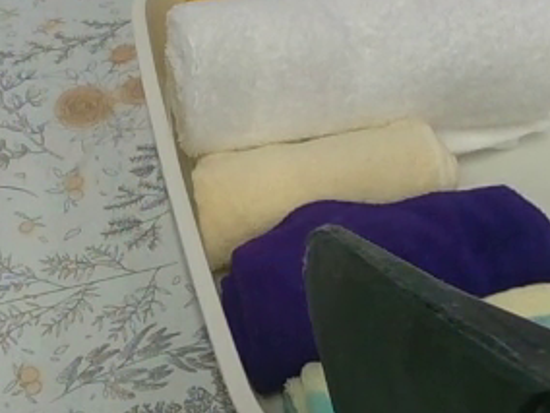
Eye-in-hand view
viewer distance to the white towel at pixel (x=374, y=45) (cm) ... 46.3
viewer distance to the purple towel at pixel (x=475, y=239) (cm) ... 41.8
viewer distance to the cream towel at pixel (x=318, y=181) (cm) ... 44.9
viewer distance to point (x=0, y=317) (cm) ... 45.7
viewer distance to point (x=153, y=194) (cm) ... 51.2
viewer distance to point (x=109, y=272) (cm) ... 47.8
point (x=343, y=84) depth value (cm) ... 46.0
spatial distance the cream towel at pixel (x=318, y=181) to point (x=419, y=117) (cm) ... 7.3
